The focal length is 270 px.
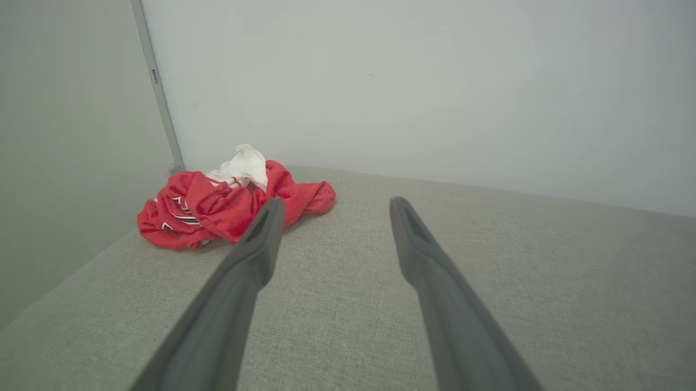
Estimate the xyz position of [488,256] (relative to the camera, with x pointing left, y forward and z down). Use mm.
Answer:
(-160, 296, 77)

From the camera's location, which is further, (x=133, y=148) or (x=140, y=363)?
(x=133, y=148)

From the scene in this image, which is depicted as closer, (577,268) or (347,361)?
(347,361)

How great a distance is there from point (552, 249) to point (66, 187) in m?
0.88

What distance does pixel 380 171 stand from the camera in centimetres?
70.9

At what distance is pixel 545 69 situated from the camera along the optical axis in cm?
51.9

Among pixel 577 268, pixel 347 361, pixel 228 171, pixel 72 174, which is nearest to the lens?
pixel 347 361

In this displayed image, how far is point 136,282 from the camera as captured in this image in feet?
0.90

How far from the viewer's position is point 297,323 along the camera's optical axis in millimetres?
229

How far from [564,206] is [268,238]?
48.1 cm

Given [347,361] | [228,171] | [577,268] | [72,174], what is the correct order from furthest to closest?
[72,174] → [228,171] → [577,268] → [347,361]

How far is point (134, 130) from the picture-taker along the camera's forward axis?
692mm

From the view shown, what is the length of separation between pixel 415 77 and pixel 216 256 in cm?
52.6

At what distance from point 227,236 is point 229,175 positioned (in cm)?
11.0

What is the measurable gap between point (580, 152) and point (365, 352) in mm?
655

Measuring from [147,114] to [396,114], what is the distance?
67.5 centimetres

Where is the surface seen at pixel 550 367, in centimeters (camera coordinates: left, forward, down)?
(-15.6, 19.3, 13.8)

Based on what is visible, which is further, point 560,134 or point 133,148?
point 133,148

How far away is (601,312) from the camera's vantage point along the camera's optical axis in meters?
0.23

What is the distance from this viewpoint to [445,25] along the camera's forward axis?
20.86 inches

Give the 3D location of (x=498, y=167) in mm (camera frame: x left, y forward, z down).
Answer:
(-366, 628, -47)

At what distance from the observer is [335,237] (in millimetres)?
326

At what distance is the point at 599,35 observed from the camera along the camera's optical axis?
47.2cm
